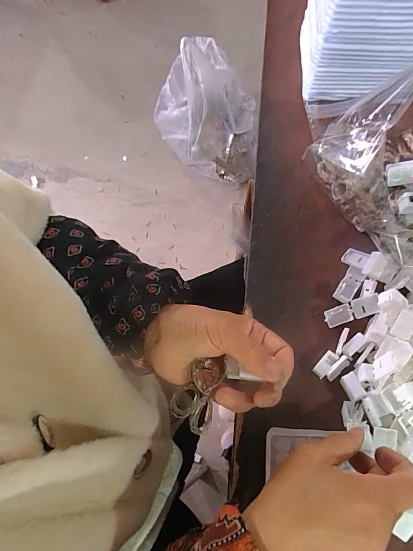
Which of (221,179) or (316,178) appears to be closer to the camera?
(316,178)

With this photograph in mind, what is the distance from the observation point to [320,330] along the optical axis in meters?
0.316

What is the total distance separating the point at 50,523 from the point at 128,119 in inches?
55.15

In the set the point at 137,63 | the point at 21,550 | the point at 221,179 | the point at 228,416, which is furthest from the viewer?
the point at 137,63

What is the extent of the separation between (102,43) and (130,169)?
0.546 metres

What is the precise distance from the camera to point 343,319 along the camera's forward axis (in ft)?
1.026

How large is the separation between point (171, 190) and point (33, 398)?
114.3 cm

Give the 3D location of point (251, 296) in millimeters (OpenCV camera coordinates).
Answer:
(52, 27, 345)

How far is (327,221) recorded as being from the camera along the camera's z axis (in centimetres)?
36.2

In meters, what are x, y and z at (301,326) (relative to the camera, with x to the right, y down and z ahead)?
(0.102, 0.055, 0.322)

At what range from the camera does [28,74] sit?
1.579 m

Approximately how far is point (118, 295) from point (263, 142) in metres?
0.257

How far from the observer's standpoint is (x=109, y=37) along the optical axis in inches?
59.42

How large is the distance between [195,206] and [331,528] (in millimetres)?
1165

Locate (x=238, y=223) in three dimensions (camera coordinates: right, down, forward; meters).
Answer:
(0.089, -0.111, 0.808)

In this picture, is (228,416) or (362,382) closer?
(362,382)

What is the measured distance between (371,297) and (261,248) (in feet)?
0.420

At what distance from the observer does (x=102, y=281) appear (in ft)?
0.973

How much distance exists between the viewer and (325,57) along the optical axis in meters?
0.372

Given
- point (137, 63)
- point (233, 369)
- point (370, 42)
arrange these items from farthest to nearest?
point (137, 63) > point (370, 42) > point (233, 369)

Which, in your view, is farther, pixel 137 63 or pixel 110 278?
pixel 137 63

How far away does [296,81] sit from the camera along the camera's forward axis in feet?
1.412

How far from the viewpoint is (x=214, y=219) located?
1215 mm
